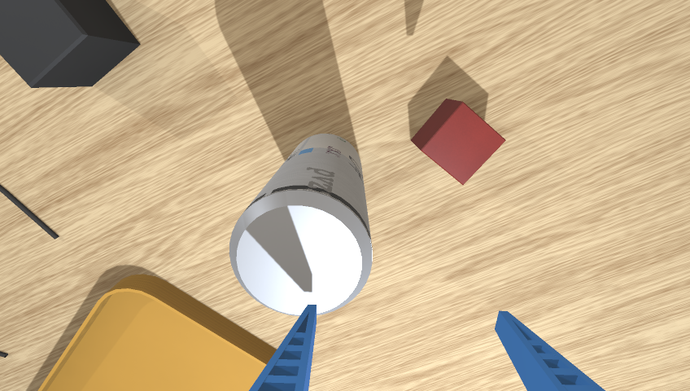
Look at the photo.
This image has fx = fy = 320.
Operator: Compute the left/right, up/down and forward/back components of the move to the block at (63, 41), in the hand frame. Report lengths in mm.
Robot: left: 172, then up: 97, then forward: 96
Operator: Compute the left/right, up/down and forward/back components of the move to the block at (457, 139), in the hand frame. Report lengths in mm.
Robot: right: 46, then up: 44, then forward: 105
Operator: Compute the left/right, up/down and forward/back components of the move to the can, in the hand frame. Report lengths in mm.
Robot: left: 35, then up: 29, then forward: 9
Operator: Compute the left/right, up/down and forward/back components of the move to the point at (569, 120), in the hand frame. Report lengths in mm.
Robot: right: 137, then up: 51, then forward: 141
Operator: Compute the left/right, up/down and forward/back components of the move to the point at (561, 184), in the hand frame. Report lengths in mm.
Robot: right: 141, then up: 4, then forward: 141
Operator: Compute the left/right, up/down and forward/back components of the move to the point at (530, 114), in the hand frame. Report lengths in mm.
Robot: right: 108, then up: 55, then forward: 141
